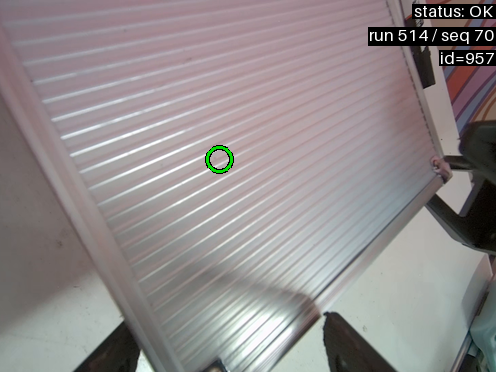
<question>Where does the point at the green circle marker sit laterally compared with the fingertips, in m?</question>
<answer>left: 0.004</answer>
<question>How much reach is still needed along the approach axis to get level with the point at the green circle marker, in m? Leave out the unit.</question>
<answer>0.023</answer>
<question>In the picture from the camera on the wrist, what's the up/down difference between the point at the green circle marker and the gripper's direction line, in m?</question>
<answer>up: 0.062</answer>
